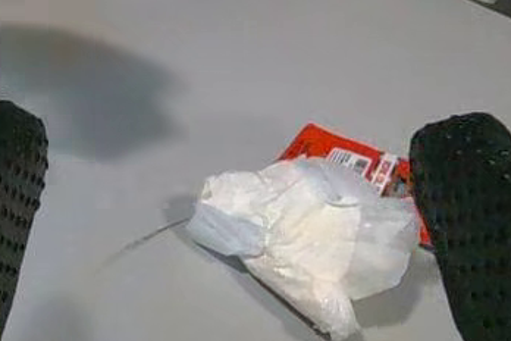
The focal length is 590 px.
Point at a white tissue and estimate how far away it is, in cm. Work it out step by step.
Position in the image: (312, 230)
Endpoints: (234, 172), (393, 286)
Size in the image = √((393 − 234)² + (286 − 172)²) = 196 px
True size ≈ 6.5 cm
Depth = focal length × true size / size in the image = 590 × 6.5 / 196 = 19.6 cm
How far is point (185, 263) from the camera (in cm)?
20.7
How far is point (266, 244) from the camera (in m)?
0.20
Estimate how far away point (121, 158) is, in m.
0.25
